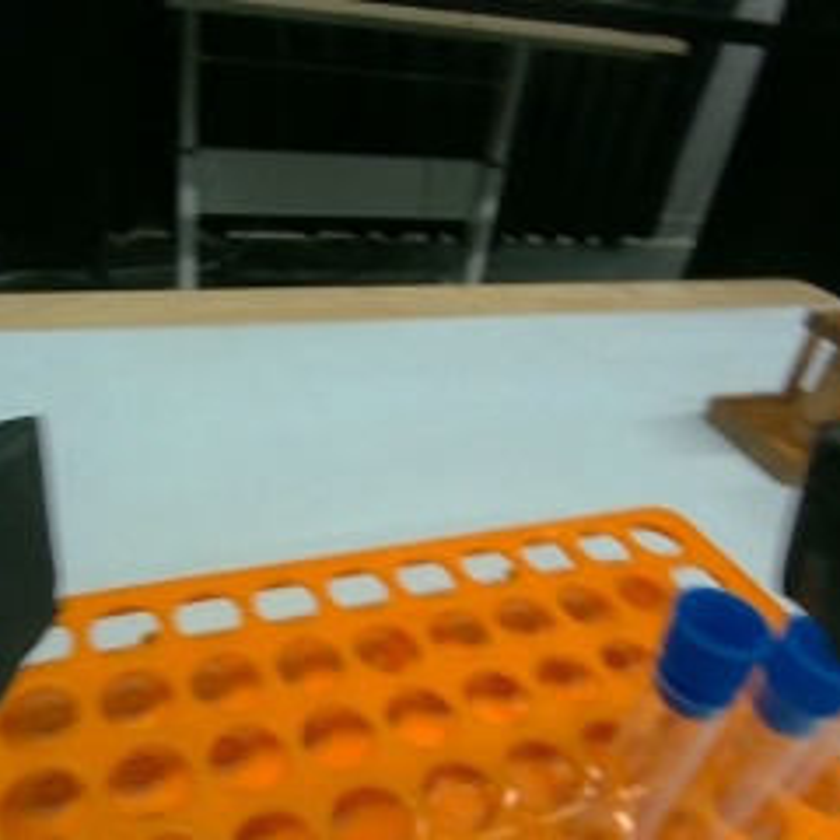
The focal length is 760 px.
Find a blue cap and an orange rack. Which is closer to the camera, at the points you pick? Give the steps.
Blue cap: at (698, 691), depth ≈ 13.5 cm
Orange rack: at (376, 694), depth ≈ 19.6 cm
Compare the depths: 13.5 < 19.6
Closer to the camera: blue cap
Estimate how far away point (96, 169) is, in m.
1.604
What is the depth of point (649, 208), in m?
2.686
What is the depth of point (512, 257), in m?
2.504
